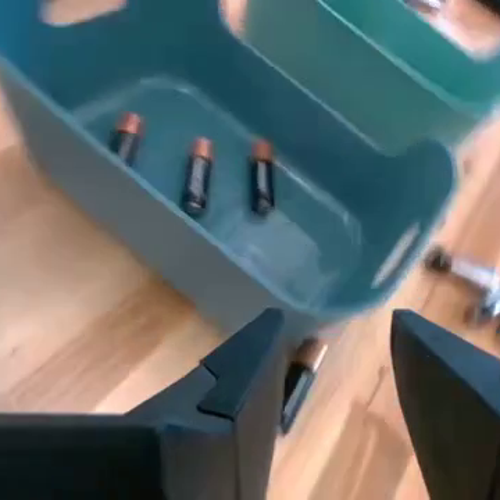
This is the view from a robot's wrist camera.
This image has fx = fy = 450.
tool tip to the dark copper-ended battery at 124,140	18.8 centimeters
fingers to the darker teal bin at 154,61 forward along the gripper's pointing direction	20.3 centimeters
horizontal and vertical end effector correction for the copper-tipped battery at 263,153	left 3.3 centimeters, up 2.0 centimeters
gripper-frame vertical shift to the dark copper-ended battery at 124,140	up 3.1 centimeters
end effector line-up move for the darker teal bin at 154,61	left 10.0 centimeters, up 7.4 centimeters
